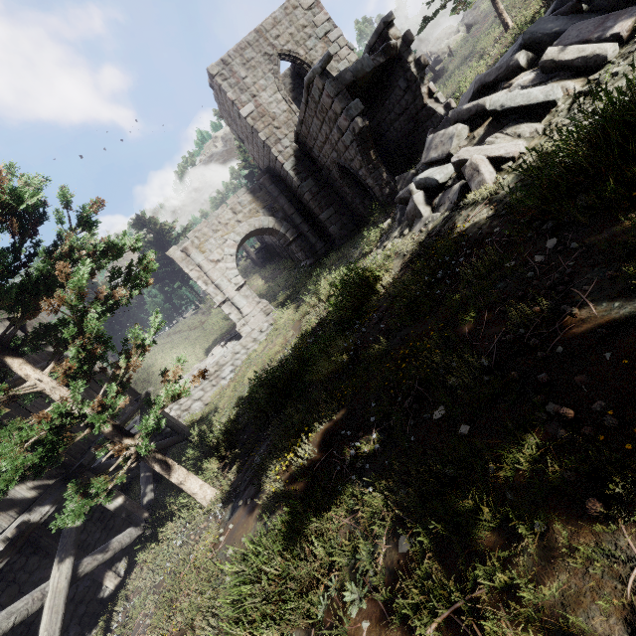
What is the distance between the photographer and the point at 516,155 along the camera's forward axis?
5184 millimetres

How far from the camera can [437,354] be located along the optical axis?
335cm

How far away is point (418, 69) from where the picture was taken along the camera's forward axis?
1088cm

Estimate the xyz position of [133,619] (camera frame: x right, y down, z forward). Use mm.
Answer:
(-3720, 6087, 6418)

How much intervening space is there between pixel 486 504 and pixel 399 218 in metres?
7.98

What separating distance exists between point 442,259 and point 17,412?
10731 millimetres

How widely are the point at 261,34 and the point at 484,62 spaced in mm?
10026

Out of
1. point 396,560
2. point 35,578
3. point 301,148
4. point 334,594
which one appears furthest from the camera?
point 301,148

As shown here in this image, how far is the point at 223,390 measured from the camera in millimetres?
16266

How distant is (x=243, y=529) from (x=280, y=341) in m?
8.37

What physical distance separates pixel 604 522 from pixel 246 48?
61.3 feet

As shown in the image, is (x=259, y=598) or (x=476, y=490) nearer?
(x=476, y=490)

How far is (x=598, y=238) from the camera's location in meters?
2.79

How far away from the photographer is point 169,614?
13.7ft

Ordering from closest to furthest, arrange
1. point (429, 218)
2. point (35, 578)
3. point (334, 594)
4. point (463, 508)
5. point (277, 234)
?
point (463, 508), point (334, 594), point (429, 218), point (35, 578), point (277, 234)

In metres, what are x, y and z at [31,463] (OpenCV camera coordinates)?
(-4.63, 2.35, 5.13)

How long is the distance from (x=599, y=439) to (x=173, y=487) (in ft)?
40.0

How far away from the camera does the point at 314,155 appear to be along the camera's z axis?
14.3m

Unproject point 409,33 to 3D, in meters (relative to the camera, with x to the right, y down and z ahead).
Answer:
(3.02, -9.34, 10.44)

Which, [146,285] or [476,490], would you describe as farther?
[146,285]

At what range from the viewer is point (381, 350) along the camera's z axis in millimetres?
4430

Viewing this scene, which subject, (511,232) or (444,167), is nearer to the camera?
(511,232)

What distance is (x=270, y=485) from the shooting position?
14.8 ft
